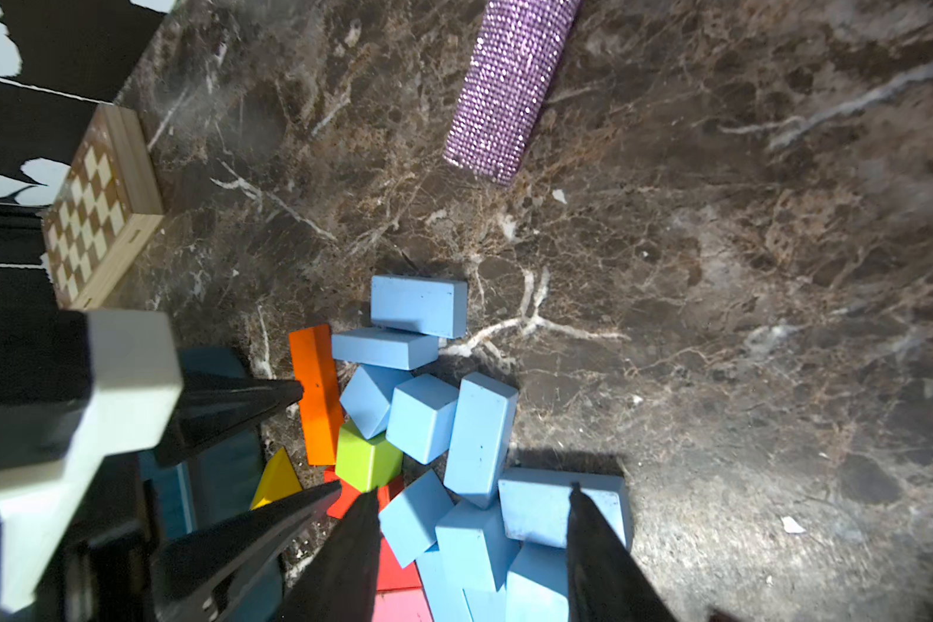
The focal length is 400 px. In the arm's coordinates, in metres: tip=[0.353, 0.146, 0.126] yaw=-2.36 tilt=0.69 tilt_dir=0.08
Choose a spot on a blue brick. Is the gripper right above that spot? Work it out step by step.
Blue brick: at (488, 399)
Spot straight below the gripper: (598, 382)
Gap right in the picture ≈ -0.052 m
Gap up in the picture ≈ -0.013 m
Picture right, in the arm's axes = (cos(yaw), sin(yaw)) = (cos(-2.36), sin(-2.36)) = (-0.710, -0.704)
Picture up, in the arm's axes = (-sin(yaw), cos(yaw)) = (0.704, -0.710)
Move = gap right × picture right + gap up × picture up = -0.052 × (-0.710, -0.704) + (-0.013) × (0.704, -0.710) = (0.028, 0.046) m
New position = tip + move = (0.353, 0.146) + (0.028, 0.046) = (0.381, 0.192) m
Distance to move = √(0.028² + 0.046²) = 0.054 m
Lined up (within 0.02 m)? 0.054 ≥ 0.02, so no
